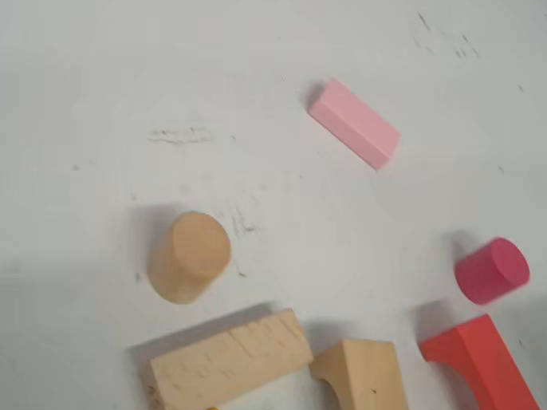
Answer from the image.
the tan cylinder est. width (cm): 2.7
the tan cylinder tip-to-tip length (cm): 4.0
